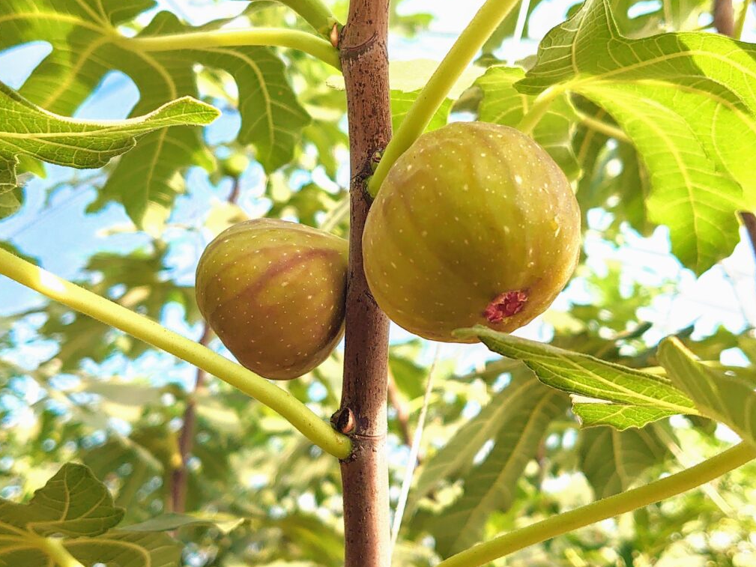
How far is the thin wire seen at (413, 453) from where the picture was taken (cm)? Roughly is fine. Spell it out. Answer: Thirty-seven centimetres
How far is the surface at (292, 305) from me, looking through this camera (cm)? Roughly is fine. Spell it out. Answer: Thirty-two centimetres
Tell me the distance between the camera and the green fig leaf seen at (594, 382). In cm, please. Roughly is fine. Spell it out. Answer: Twenty-eight centimetres
